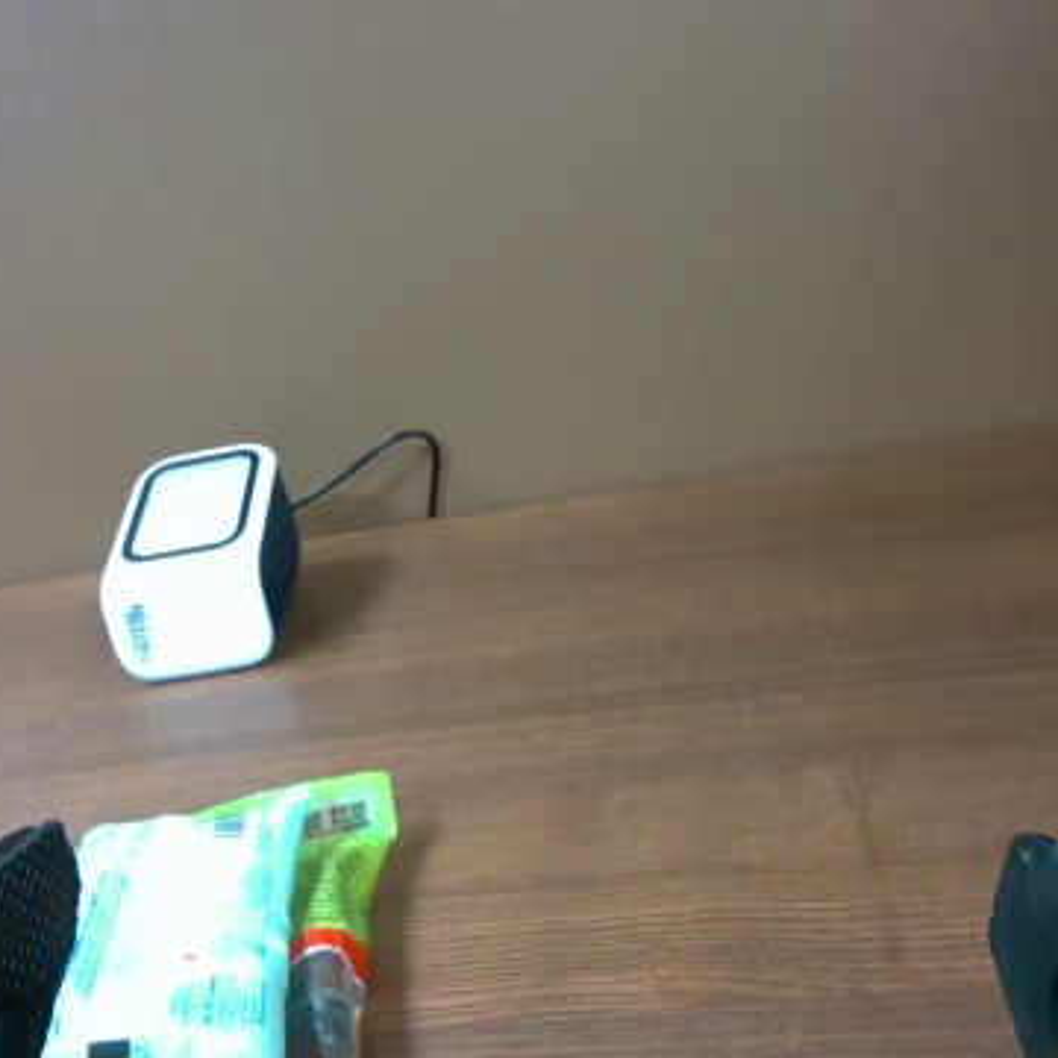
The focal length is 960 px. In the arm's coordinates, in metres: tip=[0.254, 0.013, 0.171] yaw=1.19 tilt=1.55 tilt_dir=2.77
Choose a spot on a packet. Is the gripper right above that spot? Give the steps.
Packet: at (351, 824)
Spot straight below the gripper: below the picture
Gap right in the picture ≈ -0.099 m
Gap up in the picture ≈ 0.194 m
Picture right, in the arm's axes = (cos(yaw), sin(yaw)) = (cos(1.19), sin(1.19)) = (0.372, 0.928)
Picture up, in the arm's axes = (-sin(yaw), cos(yaw)) = (-0.928, 0.372)
Move = gap right × picture right + gap up × picture up = -0.099 × (0.372, 0.928) + 0.194 × (-0.928, 0.372) = (-0.217, -0.020) m
Goal = tip + move = (0.254, 0.013) + (-0.217, -0.020) = (0.037, -0.007) m
Length of the move = √((-0.217)² + (-0.020)²) = 0.218 m
Lined up (within 0.02 m)? 0.218 ≥ 0.02, so no
